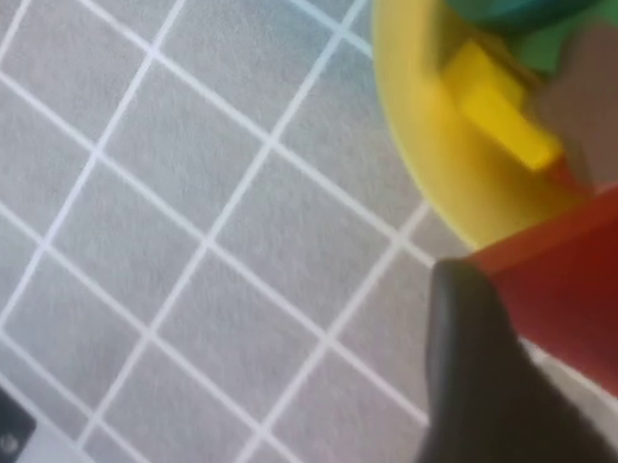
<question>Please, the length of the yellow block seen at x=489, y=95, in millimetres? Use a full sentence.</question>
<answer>Along its longest axis, the yellow block seen at x=489, y=95 measures 32 mm.</answer>
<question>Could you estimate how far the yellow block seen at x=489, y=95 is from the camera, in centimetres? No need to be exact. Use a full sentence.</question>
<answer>The range from the camera to the yellow block seen at x=489, y=95 is 17 cm.</answer>
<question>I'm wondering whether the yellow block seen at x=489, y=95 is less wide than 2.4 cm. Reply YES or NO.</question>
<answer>YES</answer>
